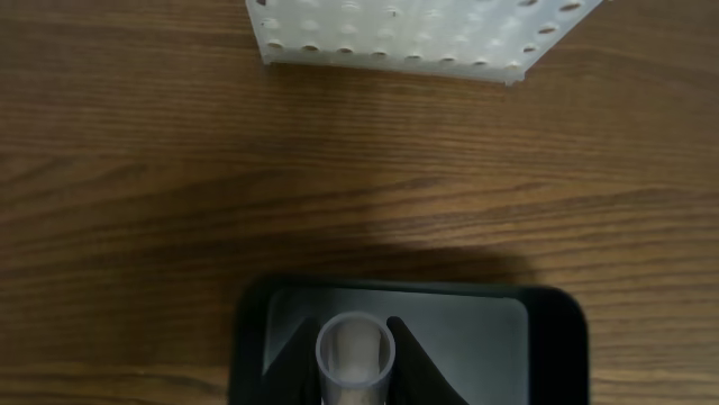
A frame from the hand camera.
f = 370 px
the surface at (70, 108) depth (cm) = 23.5
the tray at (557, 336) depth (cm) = 20.8
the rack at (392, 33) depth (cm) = 21.9
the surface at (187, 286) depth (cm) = 22.1
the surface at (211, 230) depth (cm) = 22.7
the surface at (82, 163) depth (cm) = 23.0
